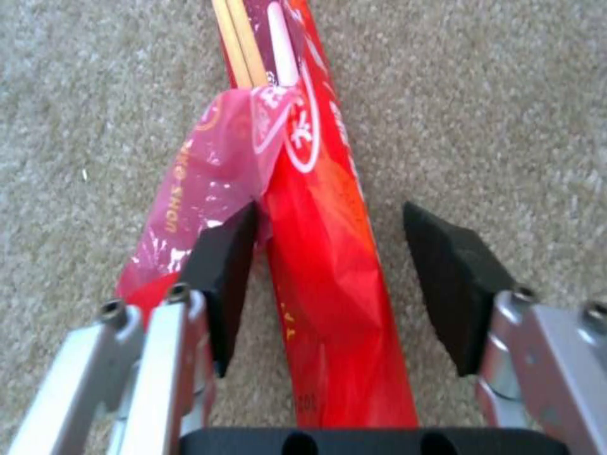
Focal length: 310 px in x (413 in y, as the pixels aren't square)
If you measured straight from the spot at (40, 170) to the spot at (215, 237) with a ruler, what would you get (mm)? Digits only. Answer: 106
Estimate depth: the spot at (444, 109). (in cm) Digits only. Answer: 12
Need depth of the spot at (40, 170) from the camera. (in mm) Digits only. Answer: 140
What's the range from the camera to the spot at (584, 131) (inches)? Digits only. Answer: 5
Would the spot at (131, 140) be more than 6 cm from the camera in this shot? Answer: yep
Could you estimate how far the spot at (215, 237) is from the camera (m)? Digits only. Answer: 0.10
